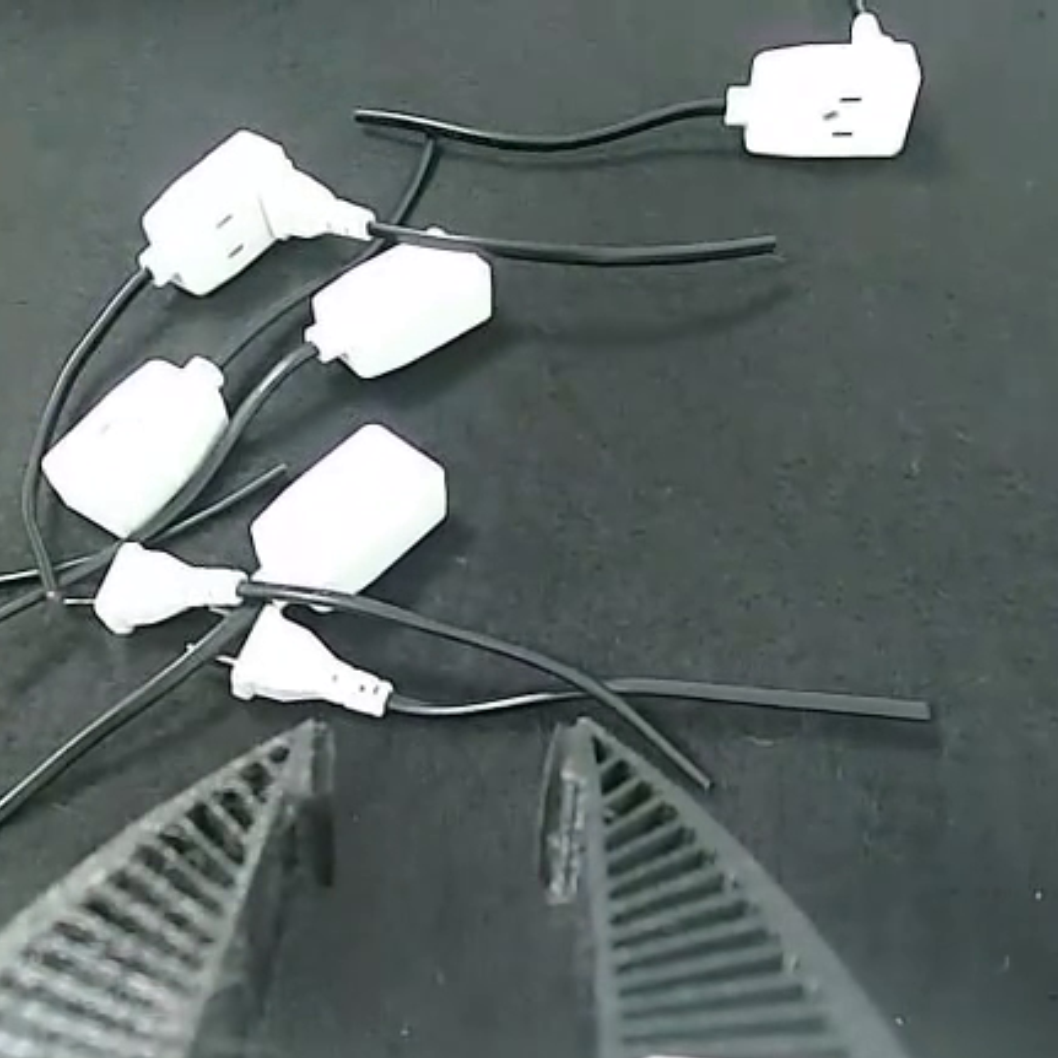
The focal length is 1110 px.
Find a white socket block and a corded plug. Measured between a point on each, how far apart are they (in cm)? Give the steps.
White socket block: pixel (128, 455), depth ≈ 31.0 cm
Corded plug: pixel (816, 99), depth ≈ 34.9 cm
Offset across the image ≈ 23.5 cm
Depth offset = 34.9 − 31.0 = 3.9 cm
Total distance = √(offset across the image² + depth offset²) = √(23.5² + 3.9²) = 23.8 cm
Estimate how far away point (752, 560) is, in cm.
28.6
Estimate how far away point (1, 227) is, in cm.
38.6
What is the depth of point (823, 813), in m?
0.25
